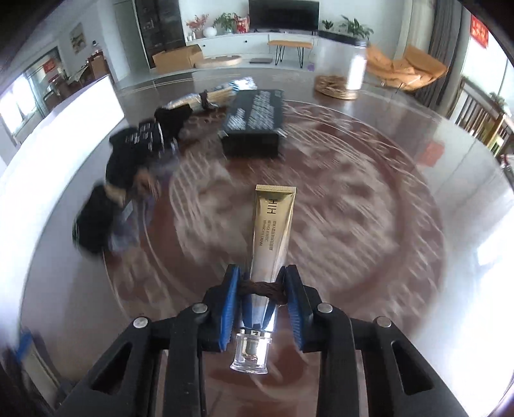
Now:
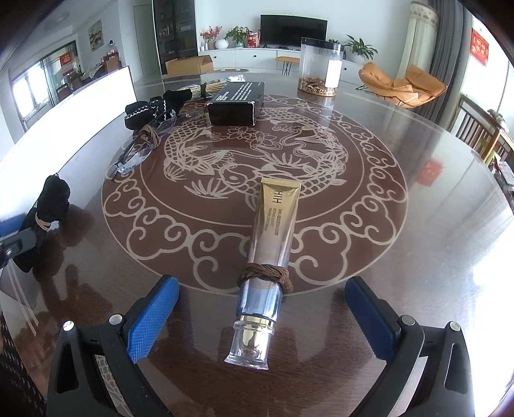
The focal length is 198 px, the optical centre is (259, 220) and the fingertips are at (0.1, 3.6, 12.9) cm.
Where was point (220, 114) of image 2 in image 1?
[234, 141]
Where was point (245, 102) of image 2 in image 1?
[271, 132]
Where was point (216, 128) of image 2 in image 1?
[233, 163]
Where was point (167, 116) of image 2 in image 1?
[165, 147]
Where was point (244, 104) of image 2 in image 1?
[270, 134]
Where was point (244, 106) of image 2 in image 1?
[269, 136]
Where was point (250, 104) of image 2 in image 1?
[276, 133]
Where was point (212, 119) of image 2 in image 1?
[225, 150]
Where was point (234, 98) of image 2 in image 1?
[255, 125]
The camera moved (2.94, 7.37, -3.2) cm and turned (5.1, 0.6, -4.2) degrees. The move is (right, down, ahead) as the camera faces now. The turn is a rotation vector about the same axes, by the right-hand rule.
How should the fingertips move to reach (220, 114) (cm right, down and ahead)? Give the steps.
In image 1: (234, 141)
Lens distortion: too large to triangulate
Depth by eye ≈ 21.5 cm
Right of the camera ≈ -4.9 cm
Down from the camera ≈ -13.0 cm
Offset = (right, down, depth) − fingertips = (-4.9, -13.0, 21.5) − (0.1, 3.6, 12.9) = (-5.0, -16.6, 8.6) cm
If I closed now, would that point be between the fingertips? no
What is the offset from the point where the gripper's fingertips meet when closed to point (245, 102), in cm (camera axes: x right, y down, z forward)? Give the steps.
In image 1: (271, 132)
Lens distortion: too large to triangulate
Depth by eye ≈ 20.1 cm
Right of the camera ≈ -1.7 cm
Down from the camera ≈ -13.7 cm
Offset = (right, down, depth) − fingertips = (-1.7, -13.7, 20.1) − (0.1, 3.6, 12.9) = (-1.8, -17.3, 7.2) cm
If I closed now, would that point be between the fingertips? no
